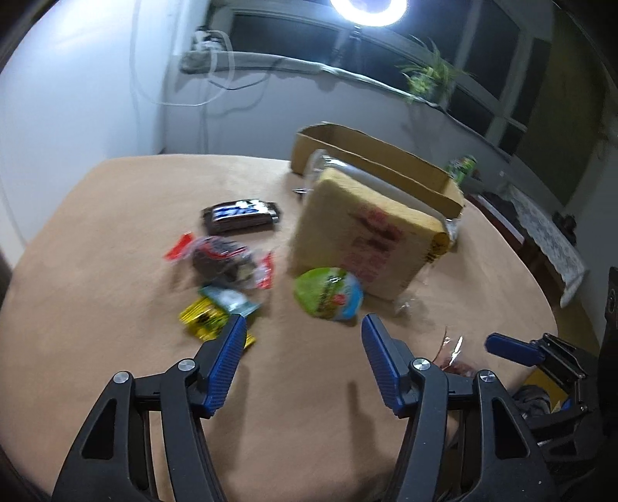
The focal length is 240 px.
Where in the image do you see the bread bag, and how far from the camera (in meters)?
(367, 239), 0.164 meters

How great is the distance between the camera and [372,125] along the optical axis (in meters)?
0.708

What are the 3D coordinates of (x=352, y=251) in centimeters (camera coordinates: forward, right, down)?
(17.2, 3.5, -0.4)

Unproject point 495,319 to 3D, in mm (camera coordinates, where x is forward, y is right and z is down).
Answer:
(215, 235, 78)

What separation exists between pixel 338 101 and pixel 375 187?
25.66 inches

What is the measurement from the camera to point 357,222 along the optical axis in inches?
6.33

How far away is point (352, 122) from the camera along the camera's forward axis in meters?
0.695

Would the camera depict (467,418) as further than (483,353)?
No

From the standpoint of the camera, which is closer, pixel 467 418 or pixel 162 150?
pixel 467 418

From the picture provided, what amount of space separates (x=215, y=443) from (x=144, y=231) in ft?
0.641

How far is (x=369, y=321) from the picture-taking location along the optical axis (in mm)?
108

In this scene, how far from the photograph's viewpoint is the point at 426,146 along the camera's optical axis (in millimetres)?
784

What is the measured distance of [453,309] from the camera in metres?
0.213

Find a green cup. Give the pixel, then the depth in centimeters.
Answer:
(328, 294), 17.0 centimeters

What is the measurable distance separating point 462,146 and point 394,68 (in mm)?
453

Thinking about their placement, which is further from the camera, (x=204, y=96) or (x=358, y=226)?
(x=204, y=96)

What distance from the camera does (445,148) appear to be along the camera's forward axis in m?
0.793

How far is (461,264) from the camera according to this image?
27.9 centimetres

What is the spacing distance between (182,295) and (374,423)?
0.162m
